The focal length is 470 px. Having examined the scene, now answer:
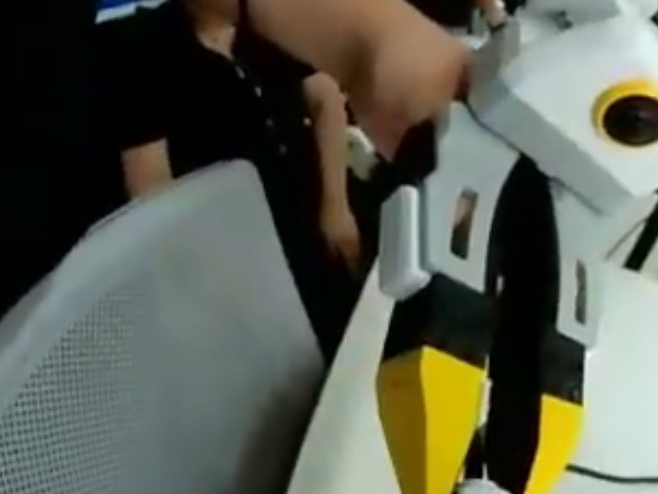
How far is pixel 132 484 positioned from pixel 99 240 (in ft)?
0.452

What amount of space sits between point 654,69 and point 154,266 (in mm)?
264

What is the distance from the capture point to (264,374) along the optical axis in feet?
1.134

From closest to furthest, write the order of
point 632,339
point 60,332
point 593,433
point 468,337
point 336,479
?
point 468,337 → point 60,332 → point 336,479 → point 593,433 → point 632,339

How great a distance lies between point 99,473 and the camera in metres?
0.216

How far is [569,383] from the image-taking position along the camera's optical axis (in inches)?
5.00

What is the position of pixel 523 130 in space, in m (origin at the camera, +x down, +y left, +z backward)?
(-0.037, -0.057, -0.130)

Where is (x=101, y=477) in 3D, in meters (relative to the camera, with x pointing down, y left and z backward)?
(0.117, 0.137, -0.216)

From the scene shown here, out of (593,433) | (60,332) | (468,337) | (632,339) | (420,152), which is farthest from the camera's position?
(632,339)

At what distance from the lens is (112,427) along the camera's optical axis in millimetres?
232

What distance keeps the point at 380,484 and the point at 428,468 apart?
8.34 inches

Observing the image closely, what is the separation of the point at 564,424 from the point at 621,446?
0.953ft

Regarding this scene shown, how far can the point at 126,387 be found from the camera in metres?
0.245

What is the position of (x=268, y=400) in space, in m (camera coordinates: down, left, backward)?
(0.115, 0.050, -0.342)

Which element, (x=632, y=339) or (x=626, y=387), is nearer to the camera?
(x=626, y=387)

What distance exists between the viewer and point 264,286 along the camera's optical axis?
1.163 feet

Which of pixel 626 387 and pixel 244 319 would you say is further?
pixel 626 387

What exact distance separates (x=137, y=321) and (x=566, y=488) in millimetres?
329

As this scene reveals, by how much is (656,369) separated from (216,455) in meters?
0.453

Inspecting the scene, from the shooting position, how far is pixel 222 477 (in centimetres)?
28.4

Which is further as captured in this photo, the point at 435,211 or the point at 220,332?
the point at 220,332

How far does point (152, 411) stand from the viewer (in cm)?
25.7

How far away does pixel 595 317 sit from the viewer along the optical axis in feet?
0.452
